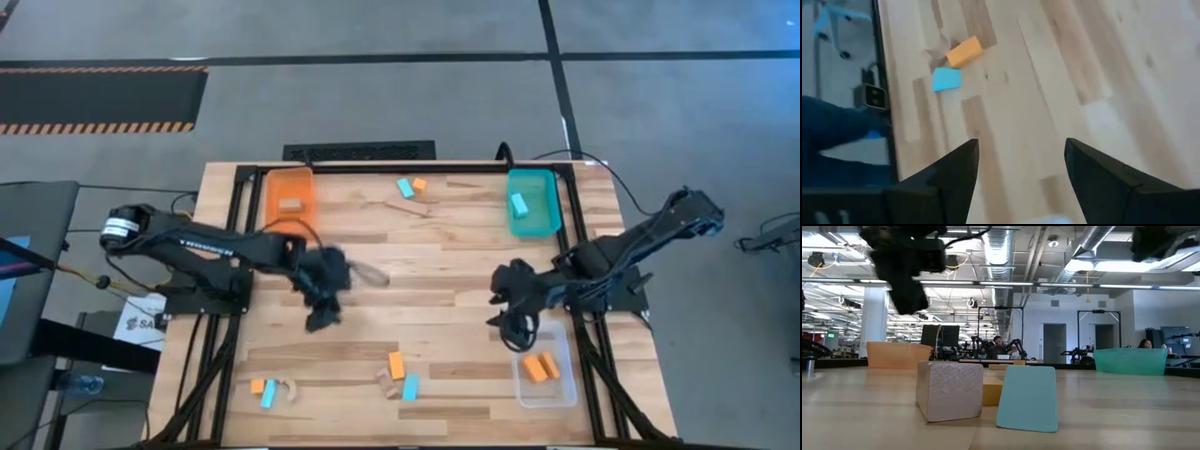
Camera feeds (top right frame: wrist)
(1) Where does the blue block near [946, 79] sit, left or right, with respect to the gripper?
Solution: Left
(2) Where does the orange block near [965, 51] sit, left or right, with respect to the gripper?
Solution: Left
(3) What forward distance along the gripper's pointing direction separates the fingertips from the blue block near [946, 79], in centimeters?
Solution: 23.9 cm
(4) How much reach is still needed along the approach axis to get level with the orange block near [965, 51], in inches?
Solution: 10.1 in
